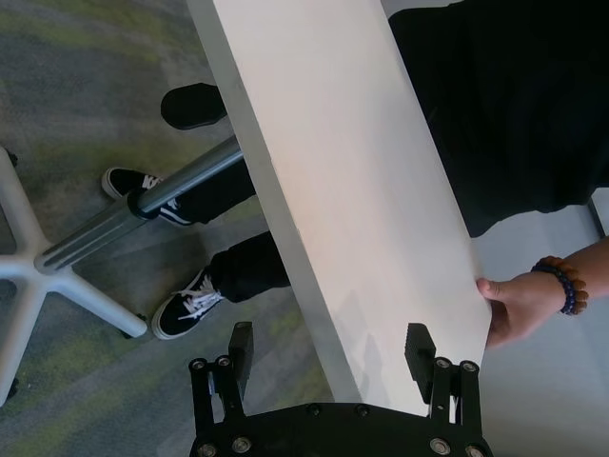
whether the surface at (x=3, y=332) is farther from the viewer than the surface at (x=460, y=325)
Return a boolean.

true

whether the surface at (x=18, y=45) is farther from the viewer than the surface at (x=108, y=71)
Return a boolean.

false

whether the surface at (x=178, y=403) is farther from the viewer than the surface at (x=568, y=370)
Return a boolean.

false

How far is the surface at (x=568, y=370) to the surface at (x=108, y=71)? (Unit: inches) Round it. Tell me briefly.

Approximately 67 in.

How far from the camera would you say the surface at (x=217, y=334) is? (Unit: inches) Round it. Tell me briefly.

44 in, roughly.

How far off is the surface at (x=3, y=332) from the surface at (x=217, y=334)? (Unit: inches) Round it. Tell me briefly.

Approximately 21 in.

